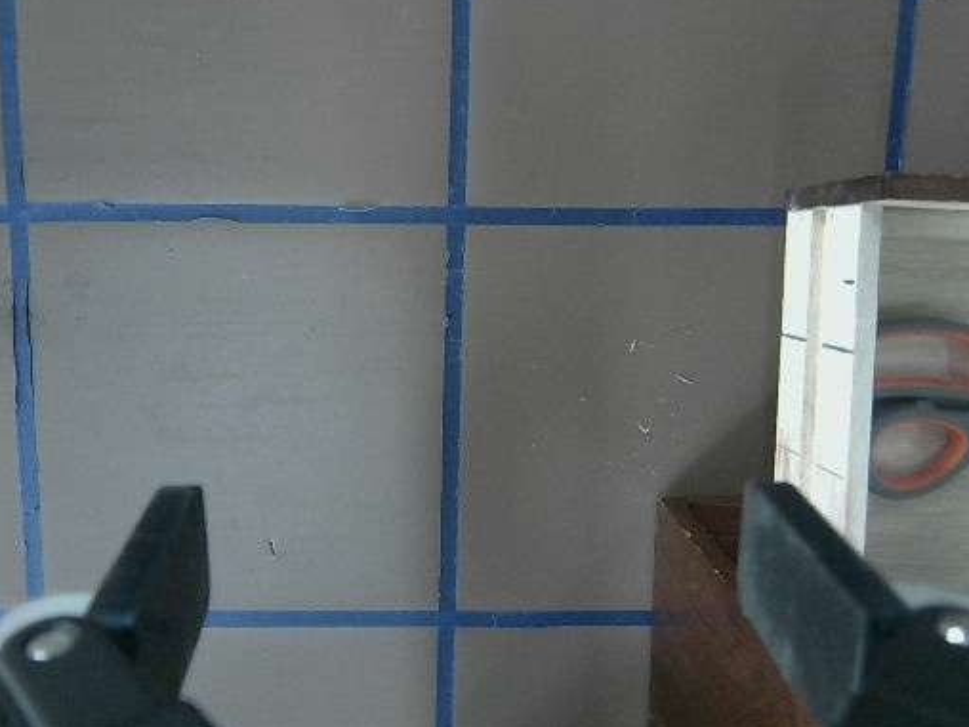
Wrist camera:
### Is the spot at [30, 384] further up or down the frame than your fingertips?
up

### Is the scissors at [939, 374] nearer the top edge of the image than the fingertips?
yes

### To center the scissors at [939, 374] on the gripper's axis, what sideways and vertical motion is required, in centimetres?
right by 21.0 / down by 4.9

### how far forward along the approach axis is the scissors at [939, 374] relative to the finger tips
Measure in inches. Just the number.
8.7

